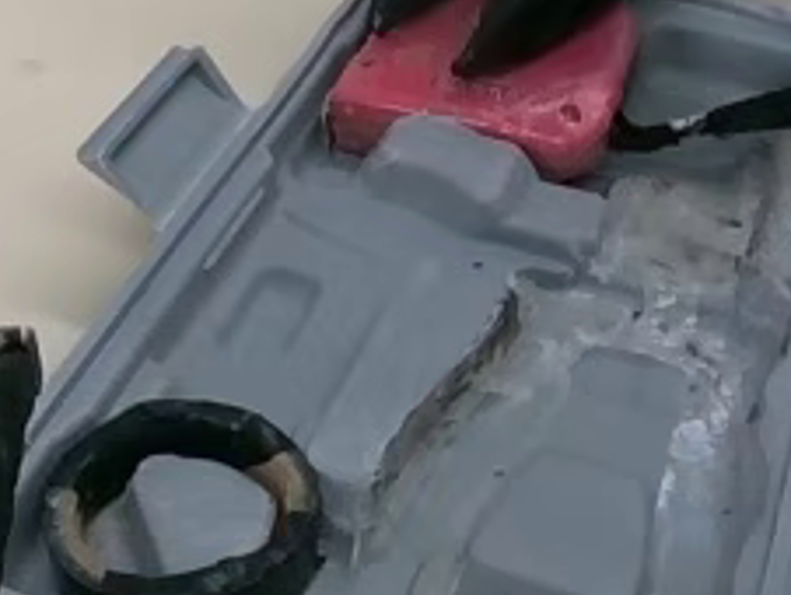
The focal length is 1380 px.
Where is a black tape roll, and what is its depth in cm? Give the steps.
Location: (253, 586)
Opposite edges: (47, 512), (320, 512)
Span in the image = 320 − 47 = 273 px
Real span ≈ 4.1 cm
Depth = focal length × real span / span in the image = 1380 × 4.1 / 273 = 20.7 cm
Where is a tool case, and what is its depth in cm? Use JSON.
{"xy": [666, 533], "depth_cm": 21.8}
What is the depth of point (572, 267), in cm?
26.4
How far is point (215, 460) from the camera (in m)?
0.22
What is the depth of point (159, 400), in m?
0.23
